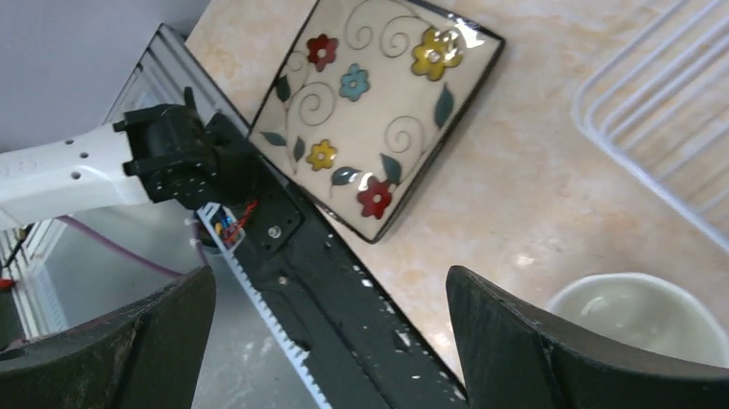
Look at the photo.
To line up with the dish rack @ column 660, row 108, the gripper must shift right.
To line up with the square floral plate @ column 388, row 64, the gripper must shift right.
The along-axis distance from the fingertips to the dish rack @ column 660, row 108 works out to 17.0 centimetres.
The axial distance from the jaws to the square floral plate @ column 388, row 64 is 29.4 centimetres.
